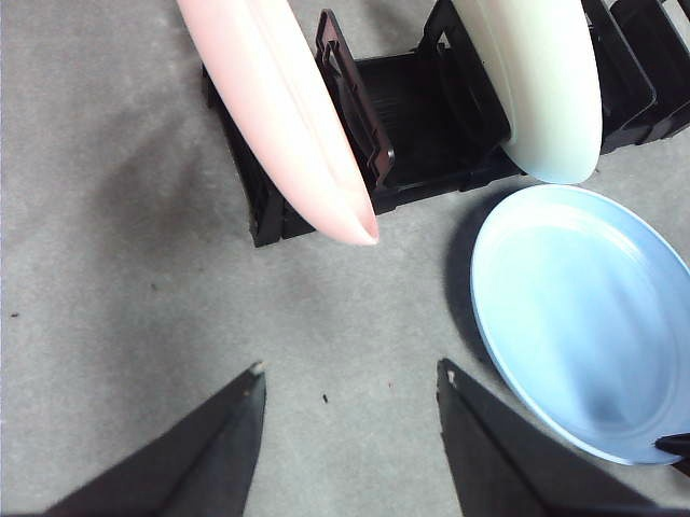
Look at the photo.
Gripper needs to go left or right to reach the dish rack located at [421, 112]? Reply in plain English.
Right, that's it.
How far into the scene is the dish rack, counting from the camera? Reply in plain English.
The camera is 37.7 centimetres from the dish rack.
Should the arm shift up or down, in the image from its camera, to be aimed at the dish rack? Reply in plain English.
Head up to aim at the dish rack.
